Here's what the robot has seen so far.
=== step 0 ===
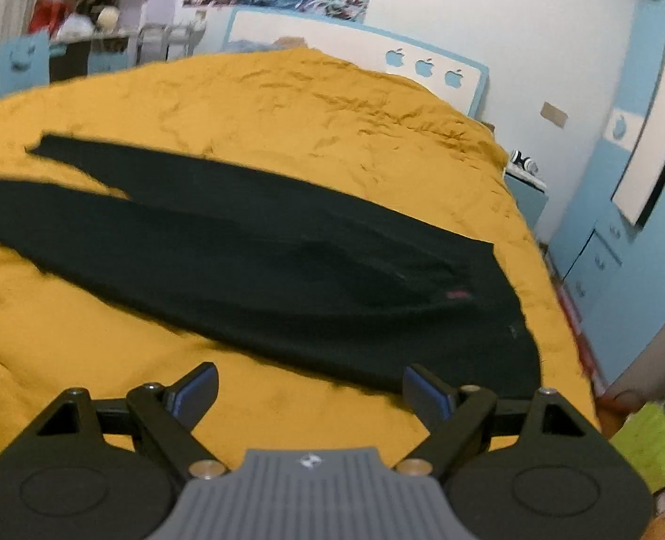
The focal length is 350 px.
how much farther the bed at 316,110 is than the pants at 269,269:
0.86 m
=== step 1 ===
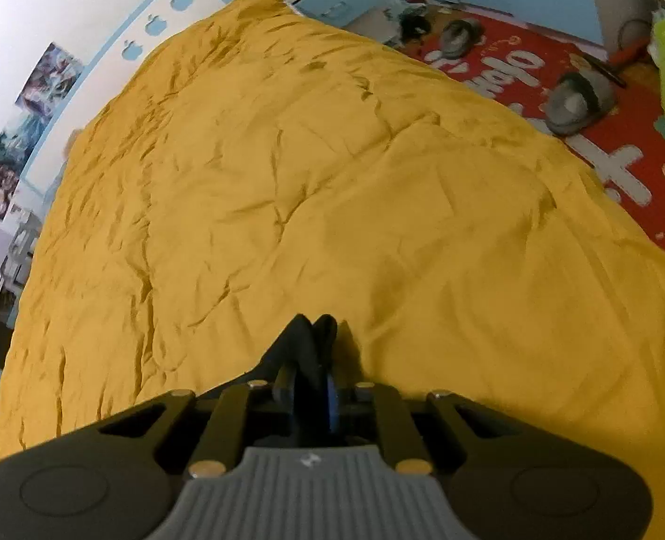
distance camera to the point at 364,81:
0.36 m
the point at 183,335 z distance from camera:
0.30 m
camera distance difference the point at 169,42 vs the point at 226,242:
0.81 m
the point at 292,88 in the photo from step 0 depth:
1.39 m
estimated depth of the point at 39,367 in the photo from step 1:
0.66 m
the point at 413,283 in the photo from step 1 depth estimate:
0.19 m
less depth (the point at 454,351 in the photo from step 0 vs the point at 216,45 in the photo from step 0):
the point at 454,351 in the photo from step 0
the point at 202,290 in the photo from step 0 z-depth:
0.29 m
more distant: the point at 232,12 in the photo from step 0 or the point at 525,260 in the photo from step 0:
the point at 232,12 in the photo from step 0
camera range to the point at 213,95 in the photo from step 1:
0.67 m
